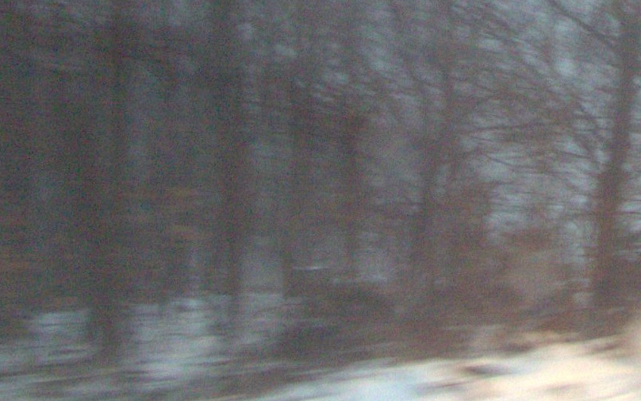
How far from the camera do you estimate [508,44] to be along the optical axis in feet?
27.8

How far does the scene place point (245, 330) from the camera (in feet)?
25.6

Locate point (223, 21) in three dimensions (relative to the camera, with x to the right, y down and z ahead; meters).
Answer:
(-0.87, -1.59, 7.53)

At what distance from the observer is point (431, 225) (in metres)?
8.88

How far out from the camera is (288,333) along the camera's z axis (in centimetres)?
724

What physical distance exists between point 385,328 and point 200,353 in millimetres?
6679

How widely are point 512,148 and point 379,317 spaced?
2013 millimetres

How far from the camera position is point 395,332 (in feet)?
23.6

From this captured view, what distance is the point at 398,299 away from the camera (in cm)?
725

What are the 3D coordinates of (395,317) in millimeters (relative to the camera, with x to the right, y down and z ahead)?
(728, 1065, 7442)

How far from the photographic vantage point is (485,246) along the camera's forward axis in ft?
25.8

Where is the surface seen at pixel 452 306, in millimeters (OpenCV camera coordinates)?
(1181, 911, 6894)

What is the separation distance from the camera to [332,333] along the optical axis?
7148 millimetres

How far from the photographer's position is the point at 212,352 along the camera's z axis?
41.9ft
